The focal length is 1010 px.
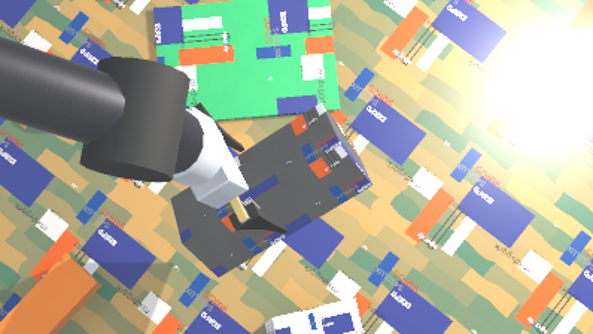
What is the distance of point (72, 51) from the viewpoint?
4.167 feet

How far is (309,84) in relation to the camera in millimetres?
1275

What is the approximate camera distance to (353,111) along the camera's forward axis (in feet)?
4.21

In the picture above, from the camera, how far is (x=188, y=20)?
127.9 cm

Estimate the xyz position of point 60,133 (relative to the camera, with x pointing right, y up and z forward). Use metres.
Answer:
(-0.171, 0.025, 0.723)

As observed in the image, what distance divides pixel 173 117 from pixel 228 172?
127mm

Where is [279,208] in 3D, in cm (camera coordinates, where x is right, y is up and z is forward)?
(-1.7, -4.1, 102.1)

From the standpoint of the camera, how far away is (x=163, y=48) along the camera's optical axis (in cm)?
127.0

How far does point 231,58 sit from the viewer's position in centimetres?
127.4

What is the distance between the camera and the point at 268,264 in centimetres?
123.9

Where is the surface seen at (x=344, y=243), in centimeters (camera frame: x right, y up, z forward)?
(5.9, -9.4, 125.1)

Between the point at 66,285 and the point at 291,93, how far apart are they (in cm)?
36.6

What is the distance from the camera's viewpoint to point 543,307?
125.5 centimetres

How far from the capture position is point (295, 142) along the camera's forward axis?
1.02 m
